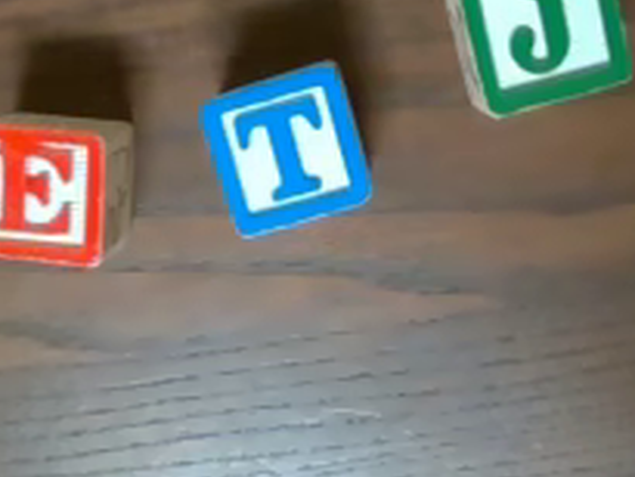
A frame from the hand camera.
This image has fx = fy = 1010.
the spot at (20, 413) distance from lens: 25.7 centimeters
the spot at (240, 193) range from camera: 21.3 centimeters
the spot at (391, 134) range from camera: 24.0 centimeters
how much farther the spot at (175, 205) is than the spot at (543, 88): 3.8 centimeters
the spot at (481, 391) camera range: 25.2 centimeters
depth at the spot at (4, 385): 25.6 centimeters
